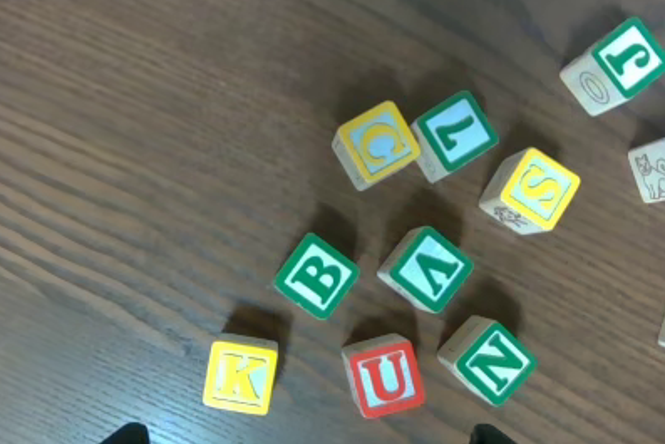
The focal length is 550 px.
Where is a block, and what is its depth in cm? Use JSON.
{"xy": [622, 64], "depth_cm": 25.6}
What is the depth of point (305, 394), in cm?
27.7
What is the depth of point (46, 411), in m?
0.271
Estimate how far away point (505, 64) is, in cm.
28.4
